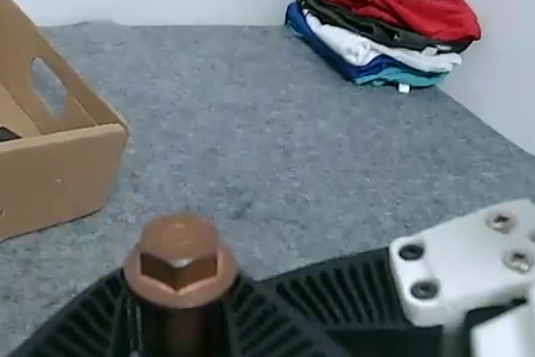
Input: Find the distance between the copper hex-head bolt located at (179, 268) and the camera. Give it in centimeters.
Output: Roughly 10.4 cm.
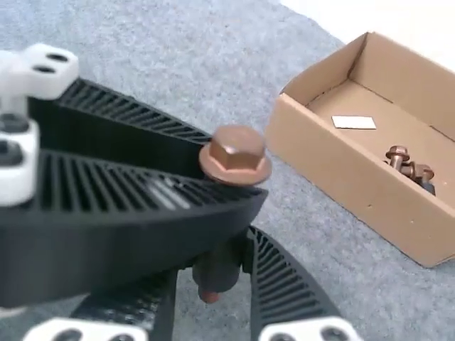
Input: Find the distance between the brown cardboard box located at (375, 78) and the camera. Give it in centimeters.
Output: Roughly 40.3 cm.
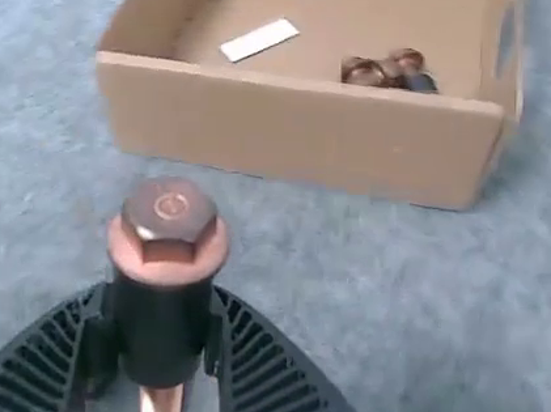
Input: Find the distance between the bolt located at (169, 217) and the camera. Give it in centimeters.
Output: Roughly 10.9 cm.
